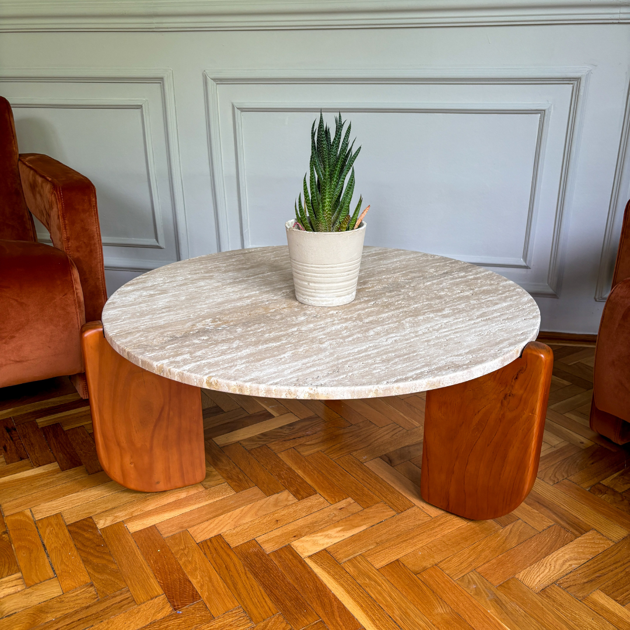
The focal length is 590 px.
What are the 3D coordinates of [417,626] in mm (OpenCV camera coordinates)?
(153, 462, 875)

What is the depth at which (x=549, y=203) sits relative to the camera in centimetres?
172

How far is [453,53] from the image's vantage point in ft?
5.40

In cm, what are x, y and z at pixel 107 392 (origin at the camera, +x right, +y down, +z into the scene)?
(-37, 14, 105)

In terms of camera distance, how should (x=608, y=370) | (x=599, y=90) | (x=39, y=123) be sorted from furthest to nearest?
(x=39, y=123) > (x=599, y=90) > (x=608, y=370)

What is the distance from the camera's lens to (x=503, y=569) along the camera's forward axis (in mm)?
975

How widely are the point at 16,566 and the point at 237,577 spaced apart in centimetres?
37

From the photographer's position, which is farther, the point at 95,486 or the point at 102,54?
the point at 102,54

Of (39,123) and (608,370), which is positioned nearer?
(608,370)

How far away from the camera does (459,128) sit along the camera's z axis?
1.71 meters

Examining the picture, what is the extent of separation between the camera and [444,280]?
3.84 feet

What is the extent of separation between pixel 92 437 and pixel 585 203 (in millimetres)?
1459

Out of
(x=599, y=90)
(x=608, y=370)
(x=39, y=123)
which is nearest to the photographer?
(x=608, y=370)

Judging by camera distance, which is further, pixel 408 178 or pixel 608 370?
pixel 408 178

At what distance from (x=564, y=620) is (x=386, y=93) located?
1.40m

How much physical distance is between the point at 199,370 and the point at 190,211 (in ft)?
4.13

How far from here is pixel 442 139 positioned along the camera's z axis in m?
1.73

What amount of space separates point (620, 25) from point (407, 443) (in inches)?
47.6

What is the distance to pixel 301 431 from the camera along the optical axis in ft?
4.53

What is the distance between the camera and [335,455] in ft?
4.23

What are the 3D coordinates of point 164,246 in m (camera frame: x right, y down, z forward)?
(-0.52, -0.24, 2.03)

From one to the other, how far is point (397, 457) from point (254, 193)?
3.35 ft

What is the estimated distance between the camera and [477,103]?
1.67 m
